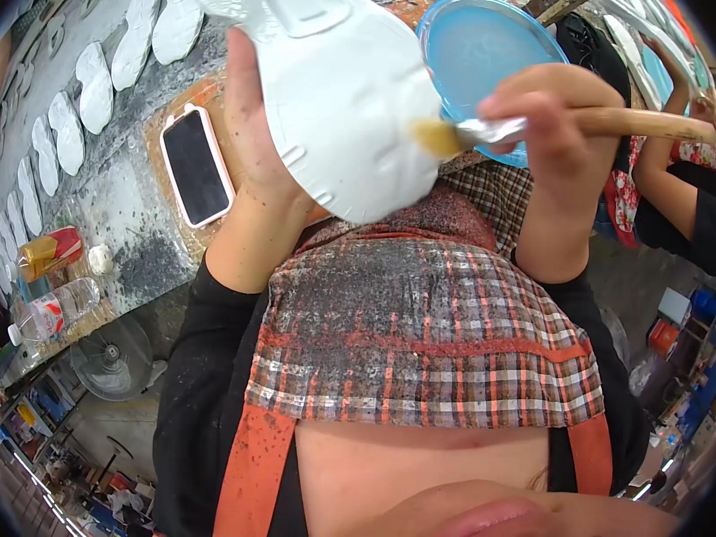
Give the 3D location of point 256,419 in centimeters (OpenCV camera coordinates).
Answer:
(-6.2, 9.4, 14.3)

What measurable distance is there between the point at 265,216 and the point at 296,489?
0.596 ft

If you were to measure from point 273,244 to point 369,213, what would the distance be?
8.7 cm

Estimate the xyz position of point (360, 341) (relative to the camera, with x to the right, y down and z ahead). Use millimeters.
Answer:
(1, 45, 166)

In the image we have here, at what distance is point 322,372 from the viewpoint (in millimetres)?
158

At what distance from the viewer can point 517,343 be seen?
15.8 centimetres

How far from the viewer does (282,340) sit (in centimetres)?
17.7

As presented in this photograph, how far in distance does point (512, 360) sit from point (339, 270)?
14.1cm

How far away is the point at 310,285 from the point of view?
0.203 m

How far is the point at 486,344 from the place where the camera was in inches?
6.37

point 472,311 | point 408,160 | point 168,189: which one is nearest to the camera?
point 408,160

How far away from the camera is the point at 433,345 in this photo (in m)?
0.169

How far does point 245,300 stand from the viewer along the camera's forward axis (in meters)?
0.250

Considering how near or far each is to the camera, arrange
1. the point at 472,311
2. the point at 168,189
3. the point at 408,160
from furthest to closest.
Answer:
1. the point at 168,189
2. the point at 472,311
3. the point at 408,160

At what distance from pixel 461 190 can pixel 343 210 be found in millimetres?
329

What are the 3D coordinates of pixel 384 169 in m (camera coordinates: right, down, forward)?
(0.016, -0.059, 0.156)

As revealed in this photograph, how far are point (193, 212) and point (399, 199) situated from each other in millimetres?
271

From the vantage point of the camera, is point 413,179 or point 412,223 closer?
point 413,179

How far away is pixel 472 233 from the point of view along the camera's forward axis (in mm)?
322

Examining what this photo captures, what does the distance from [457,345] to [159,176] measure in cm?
41.3

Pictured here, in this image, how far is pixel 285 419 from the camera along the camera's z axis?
5.67 inches

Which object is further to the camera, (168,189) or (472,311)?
(168,189)

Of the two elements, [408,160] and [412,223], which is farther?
[412,223]
